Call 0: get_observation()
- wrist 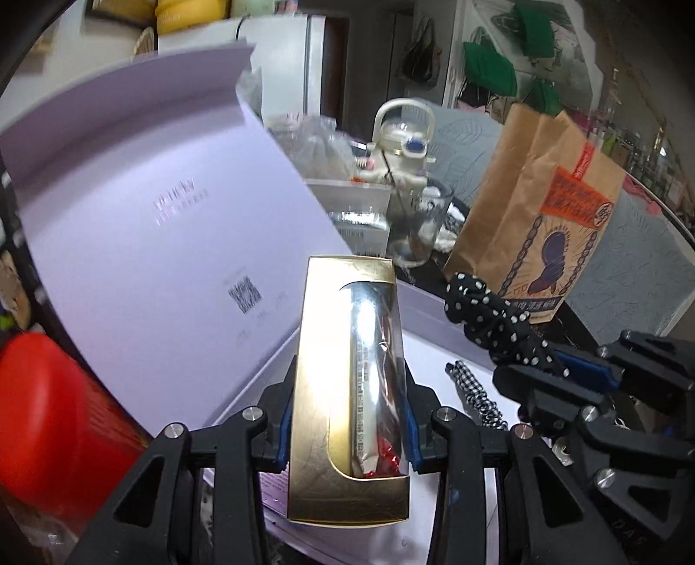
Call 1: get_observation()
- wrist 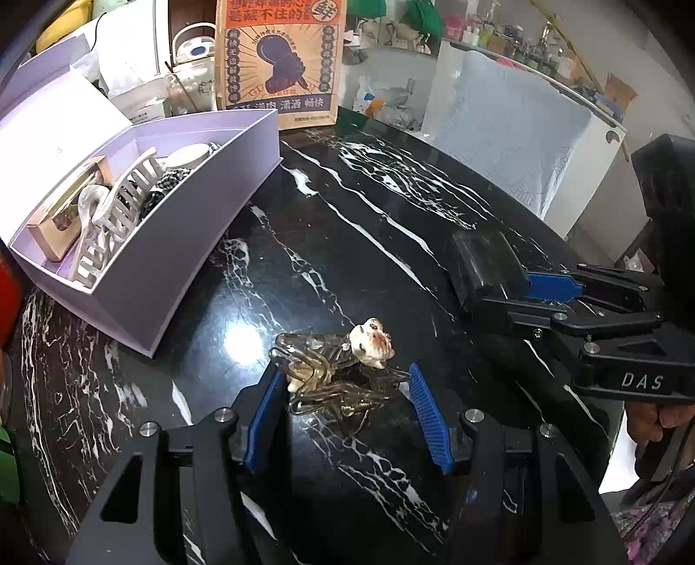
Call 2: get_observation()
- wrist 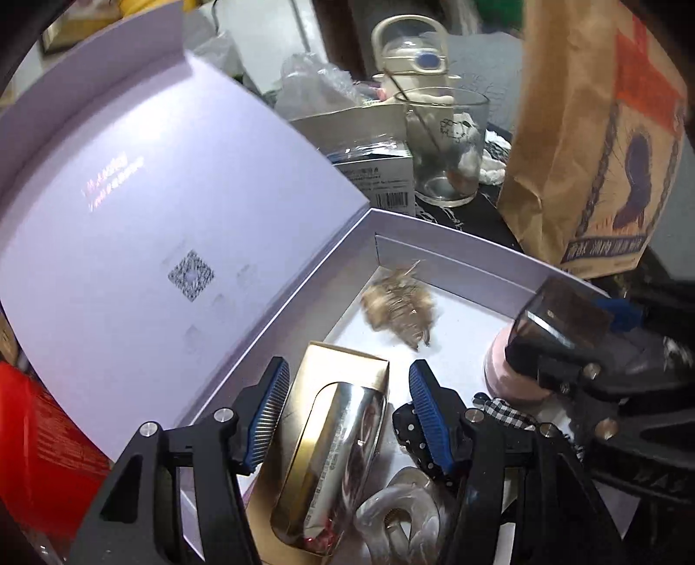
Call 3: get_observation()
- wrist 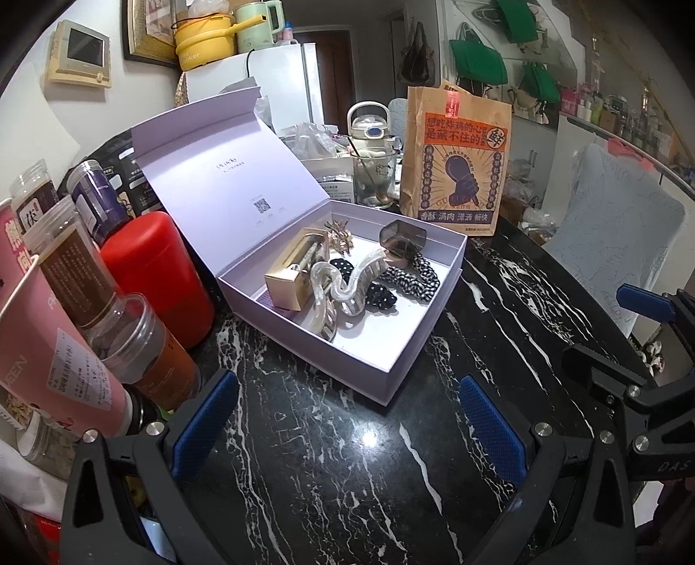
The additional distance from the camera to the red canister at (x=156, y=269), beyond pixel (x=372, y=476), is 0.032 meters.
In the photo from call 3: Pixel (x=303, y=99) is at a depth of 0.812 meters.
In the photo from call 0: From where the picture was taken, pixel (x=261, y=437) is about 0.070 meters away.
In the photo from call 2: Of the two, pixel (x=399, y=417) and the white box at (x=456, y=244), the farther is the white box at (x=456, y=244).
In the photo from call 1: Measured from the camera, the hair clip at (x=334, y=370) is 0.094 meters away.
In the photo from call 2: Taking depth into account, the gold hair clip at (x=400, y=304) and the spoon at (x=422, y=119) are 0.175 meters apart.
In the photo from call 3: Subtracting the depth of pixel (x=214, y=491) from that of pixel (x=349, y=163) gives 0.268 meters.
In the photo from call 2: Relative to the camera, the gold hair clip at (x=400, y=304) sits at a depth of 0.159 meters.
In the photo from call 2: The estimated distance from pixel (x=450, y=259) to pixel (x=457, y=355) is 0.061 meters.
